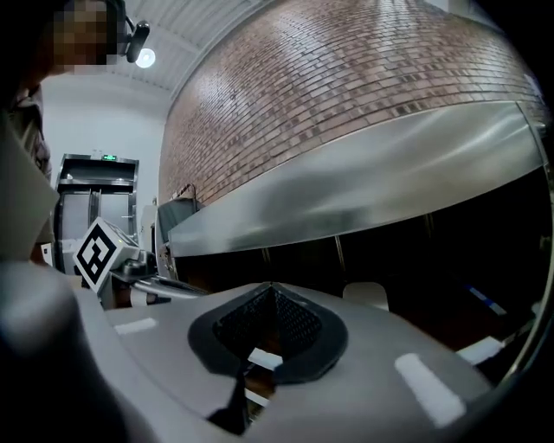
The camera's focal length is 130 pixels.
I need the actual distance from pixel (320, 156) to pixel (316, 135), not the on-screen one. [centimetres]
65.7 cm

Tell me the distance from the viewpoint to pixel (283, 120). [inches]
27.5 in

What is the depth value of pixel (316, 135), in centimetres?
60.1 cm

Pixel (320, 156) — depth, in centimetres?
10.3 cm

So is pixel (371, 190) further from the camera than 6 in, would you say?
no

